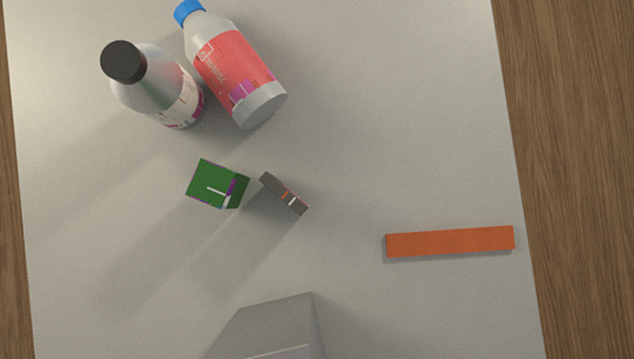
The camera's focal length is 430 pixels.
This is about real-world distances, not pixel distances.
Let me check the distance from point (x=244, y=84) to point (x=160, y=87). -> around 8 cm
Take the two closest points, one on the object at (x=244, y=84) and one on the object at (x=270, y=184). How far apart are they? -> around 5 cm
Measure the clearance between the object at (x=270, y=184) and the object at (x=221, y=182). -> around 2 cm
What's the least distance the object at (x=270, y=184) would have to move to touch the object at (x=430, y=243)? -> around 8 cm
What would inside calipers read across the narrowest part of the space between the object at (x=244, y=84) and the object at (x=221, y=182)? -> around 4 cm
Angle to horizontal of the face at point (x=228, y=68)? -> around 7°
